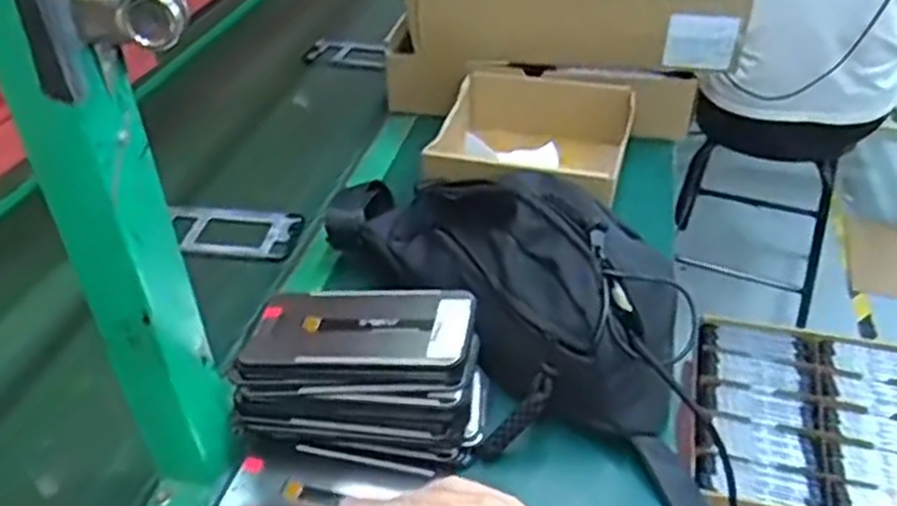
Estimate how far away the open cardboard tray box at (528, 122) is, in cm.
80.2
